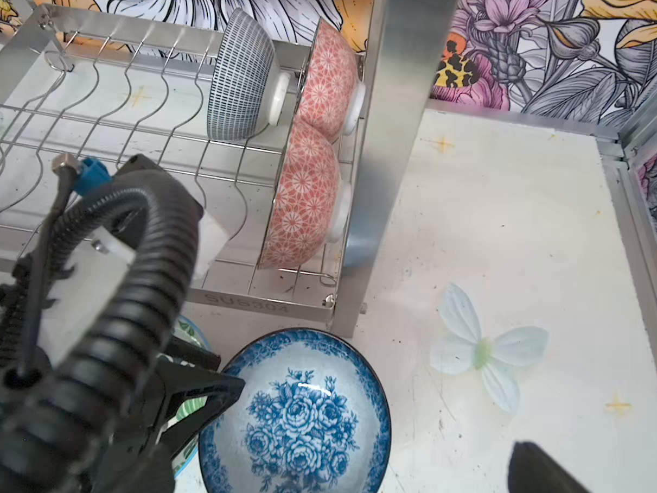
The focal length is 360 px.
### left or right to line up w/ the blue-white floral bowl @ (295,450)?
Left.

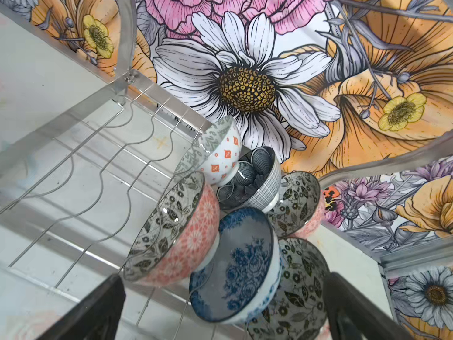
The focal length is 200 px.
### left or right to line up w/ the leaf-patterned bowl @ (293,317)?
Right.

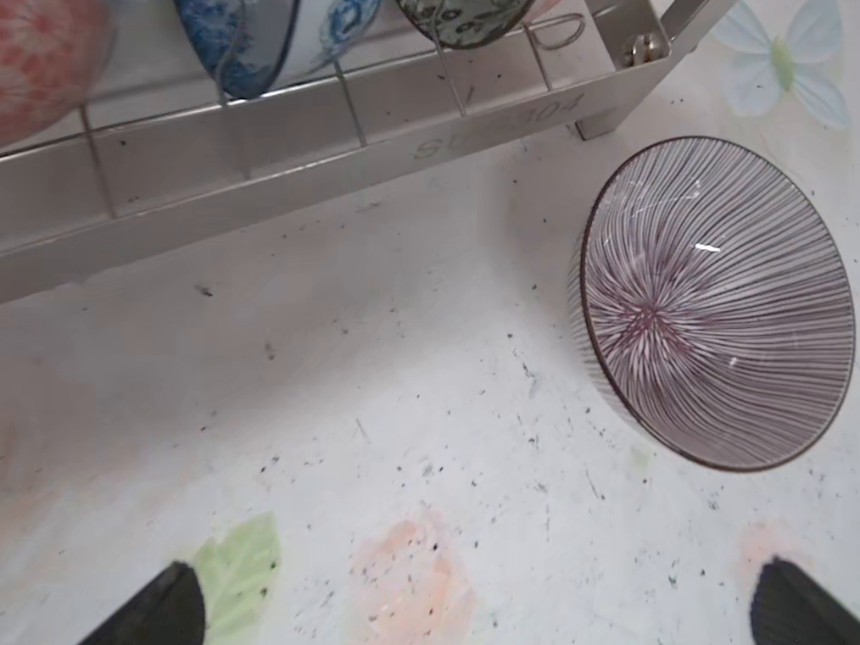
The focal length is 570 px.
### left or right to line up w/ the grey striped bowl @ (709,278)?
Right.

